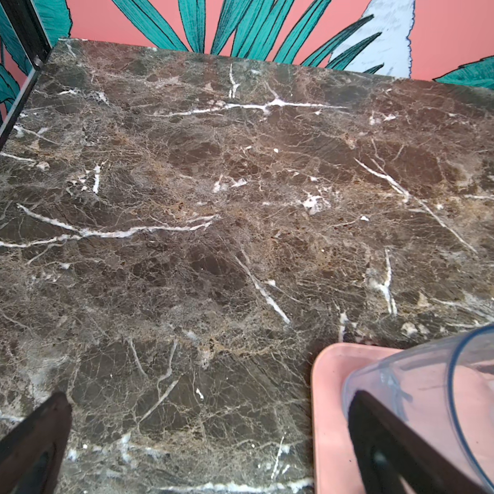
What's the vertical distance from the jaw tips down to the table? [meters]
The fingertips are 0.184 meters off the table.
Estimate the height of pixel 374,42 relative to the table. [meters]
Measured up from the table, pixel 374,42 is at 0.033 meters.
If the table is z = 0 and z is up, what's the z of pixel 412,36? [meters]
Relative to the table, the height of pixel 412,36 is 0.046 meters.
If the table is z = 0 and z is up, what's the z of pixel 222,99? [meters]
Measured up from the table, pixel 222,99 is at 0.000 meters.
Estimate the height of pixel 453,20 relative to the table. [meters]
Measured up from the table, pixel 453,20 is at 0.069 meters.
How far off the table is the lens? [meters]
The camera is 0.291 meters above the table.
